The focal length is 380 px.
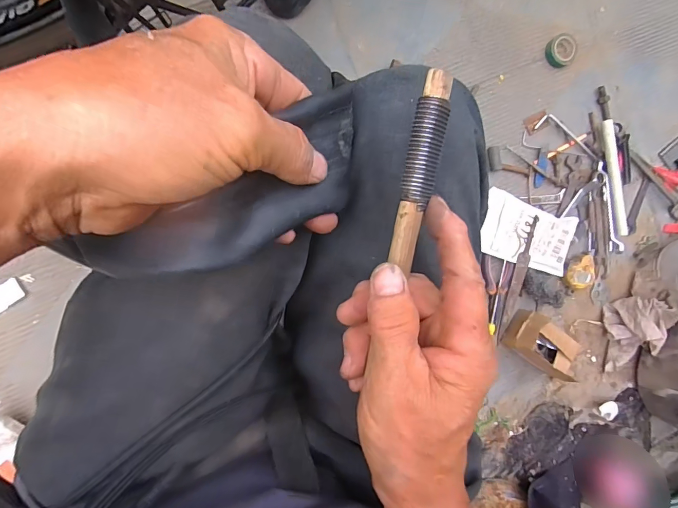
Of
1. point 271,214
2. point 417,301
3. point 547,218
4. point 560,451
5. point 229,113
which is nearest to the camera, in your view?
point 229,113

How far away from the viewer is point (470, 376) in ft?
0.56

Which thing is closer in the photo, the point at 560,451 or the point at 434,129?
the point at 434,129

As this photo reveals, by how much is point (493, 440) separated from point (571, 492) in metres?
0.22

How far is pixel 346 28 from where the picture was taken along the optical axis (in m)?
0.67

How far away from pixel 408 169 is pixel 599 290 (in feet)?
2.56

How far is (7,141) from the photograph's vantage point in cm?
10.7

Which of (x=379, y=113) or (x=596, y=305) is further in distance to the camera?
(x=596, y=305)

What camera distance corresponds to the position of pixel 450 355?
0.576ft

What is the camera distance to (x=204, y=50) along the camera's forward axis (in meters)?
0.13

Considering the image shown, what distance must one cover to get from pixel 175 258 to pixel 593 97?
834 millimetres

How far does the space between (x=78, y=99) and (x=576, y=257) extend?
831 mm

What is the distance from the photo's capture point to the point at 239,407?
0.940 feet

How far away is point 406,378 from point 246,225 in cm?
9.9

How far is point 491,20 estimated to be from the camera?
0.67 m

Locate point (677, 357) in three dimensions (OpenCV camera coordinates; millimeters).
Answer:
(697, 214, 737)

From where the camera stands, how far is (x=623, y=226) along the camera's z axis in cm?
70.3

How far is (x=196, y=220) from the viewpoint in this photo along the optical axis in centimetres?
16.8

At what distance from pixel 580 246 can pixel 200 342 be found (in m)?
0.75

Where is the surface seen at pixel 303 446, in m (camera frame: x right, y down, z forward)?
(-0.024, 0.132, 0.264)

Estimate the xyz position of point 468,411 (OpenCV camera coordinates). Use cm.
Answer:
(5.9, 7.2, 17.0)

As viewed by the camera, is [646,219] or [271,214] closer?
[271,214]

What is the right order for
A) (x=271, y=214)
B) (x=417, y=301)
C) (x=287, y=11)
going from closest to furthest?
(x=271, y=214) < (x=417, y=301) < (x=287, y=11)
